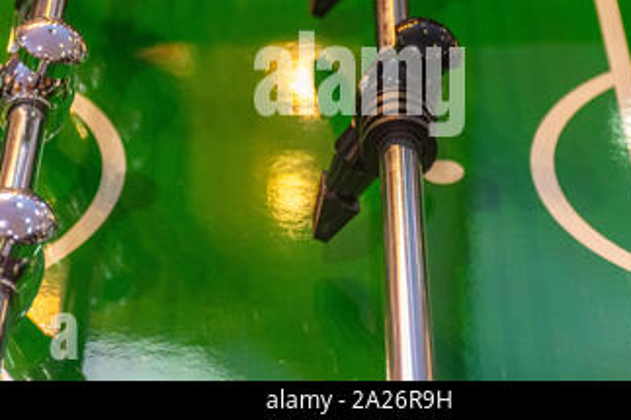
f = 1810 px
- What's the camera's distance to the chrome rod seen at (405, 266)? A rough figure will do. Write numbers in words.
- seventy centimetres
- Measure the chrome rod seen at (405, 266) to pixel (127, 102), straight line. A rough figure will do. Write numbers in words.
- twenty-four centimetres
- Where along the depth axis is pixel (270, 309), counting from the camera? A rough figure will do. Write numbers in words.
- eighty centimetres
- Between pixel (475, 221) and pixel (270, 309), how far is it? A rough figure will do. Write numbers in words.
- eleven centimetres
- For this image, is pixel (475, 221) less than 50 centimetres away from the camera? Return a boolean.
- false
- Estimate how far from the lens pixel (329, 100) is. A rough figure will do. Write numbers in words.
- ninety centimetres
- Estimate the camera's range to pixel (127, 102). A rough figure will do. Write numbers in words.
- eighty-nine centimetres
